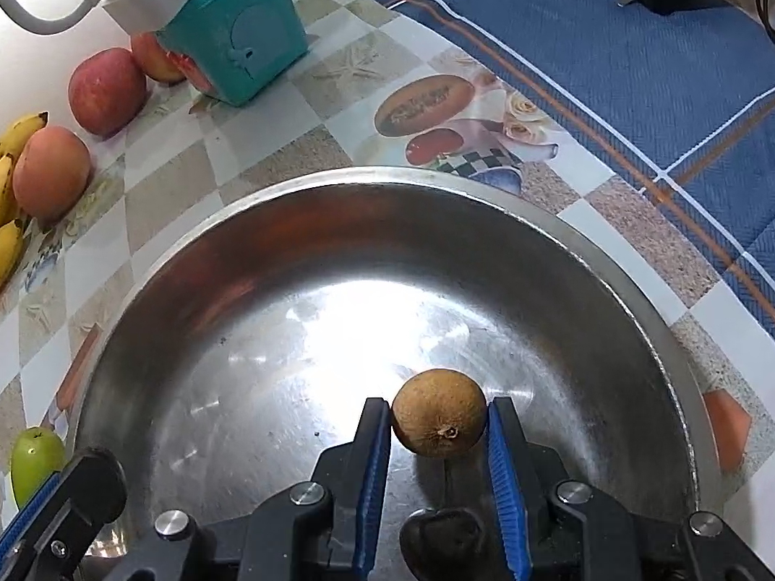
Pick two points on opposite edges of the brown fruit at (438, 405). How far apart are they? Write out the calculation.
Actual size ≈ 2.5 cm
Edge pixels: (438, 368), (438, 458)
Apparent size = 458 - 368 = 90 px
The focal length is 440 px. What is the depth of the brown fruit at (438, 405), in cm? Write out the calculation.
Distance from the camera = focal length * actual size / apparent size = 440 * 2.5 / 90 = 12.2 cm
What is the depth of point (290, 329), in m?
0.171
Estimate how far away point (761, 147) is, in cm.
16.4
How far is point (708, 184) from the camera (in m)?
0.162
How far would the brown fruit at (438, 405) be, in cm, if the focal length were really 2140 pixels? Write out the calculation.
Distance from the camera = focal length * actual size / apparent size = 2140 * 2.5 / 90 = 59.4 cm
